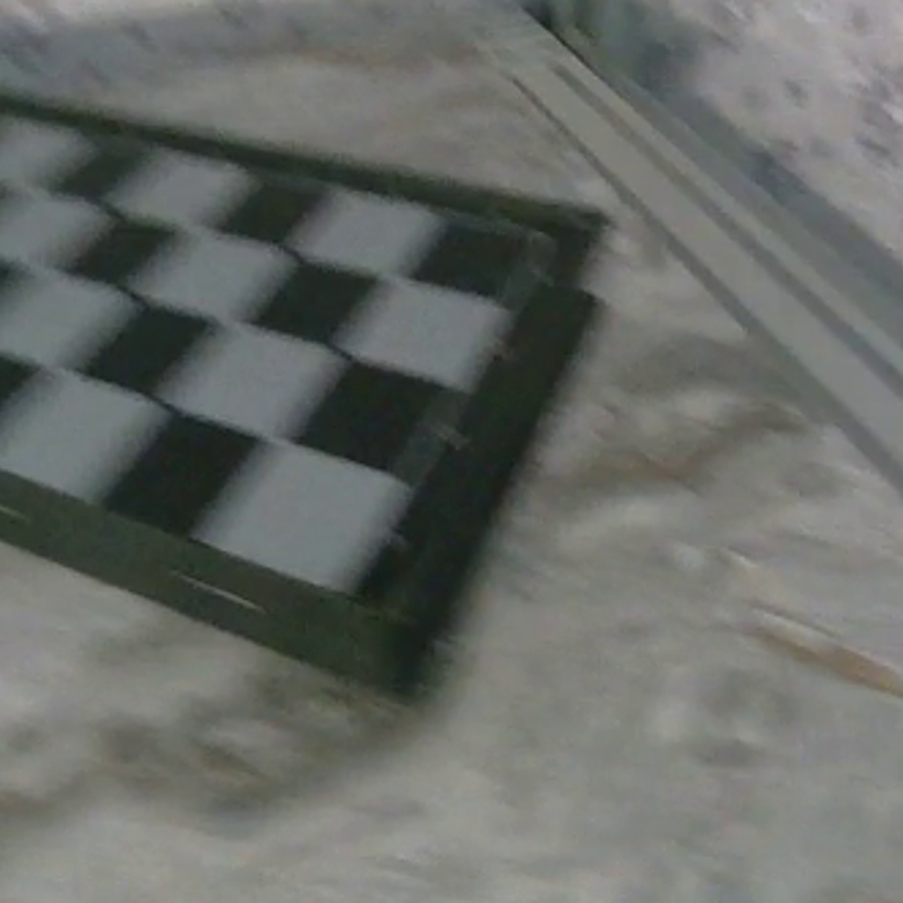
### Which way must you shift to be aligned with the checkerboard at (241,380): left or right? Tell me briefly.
Left, judging by the image.

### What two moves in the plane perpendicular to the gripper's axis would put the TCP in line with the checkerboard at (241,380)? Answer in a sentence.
Move the gripper 47 mm to the left and 88 mm down.

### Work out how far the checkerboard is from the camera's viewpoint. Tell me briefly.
326 mm, roughly.

